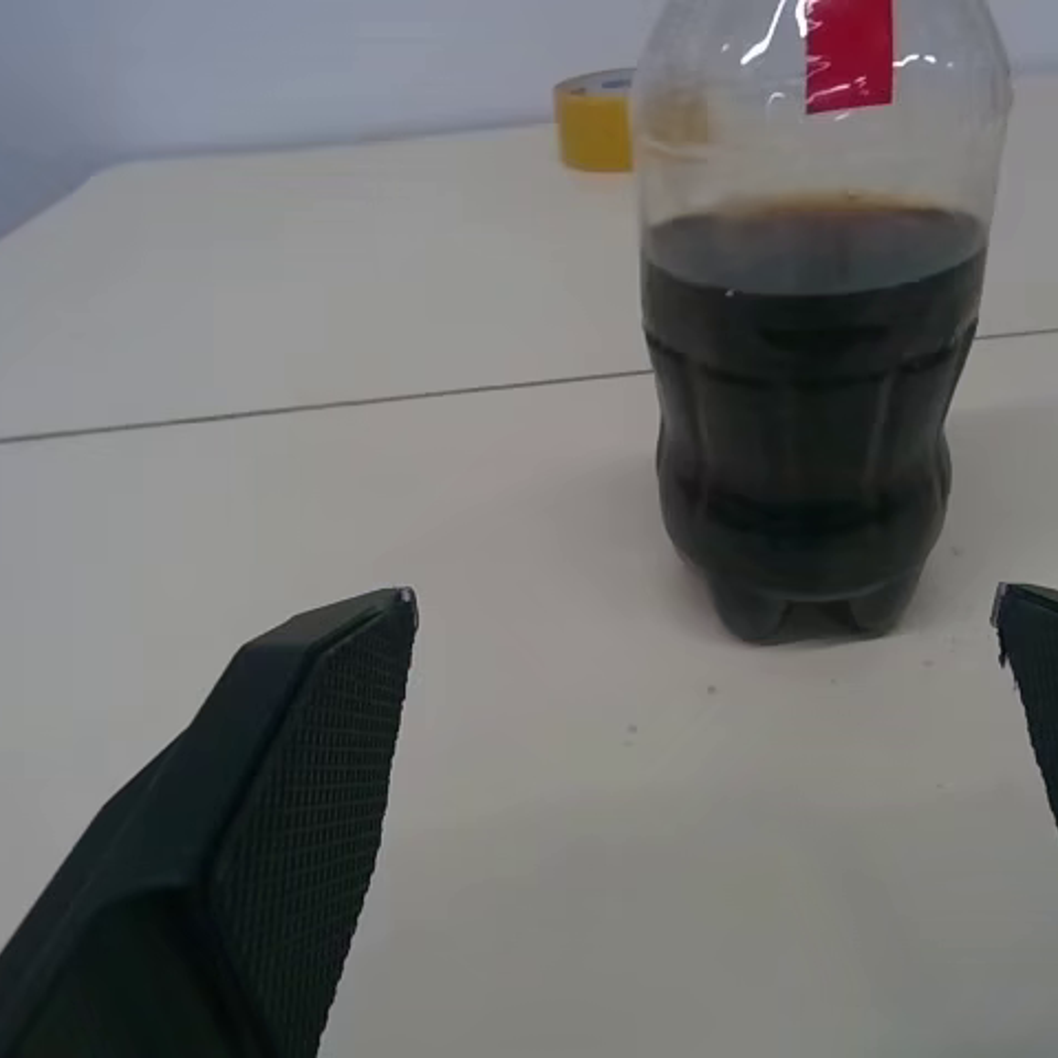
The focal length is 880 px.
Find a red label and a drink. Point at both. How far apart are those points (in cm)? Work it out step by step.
Red label: pixel (849, 31), depth ≈ 13.5 cm
Drink: pixel (810, 320), depth ≈ 14.8 cm
Gap in the image plane ≈ 4.3 cm
Depth gap = 14.8 - 13.5 = 1.3 cm
Total distance = sqrt(gap in the image plane^2 + depth gap^2) = sqrt(4.3^2 + 1.3^2) = 4.5 cm
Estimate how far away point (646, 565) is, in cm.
21.9
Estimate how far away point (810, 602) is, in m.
0.183
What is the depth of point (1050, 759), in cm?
9.0
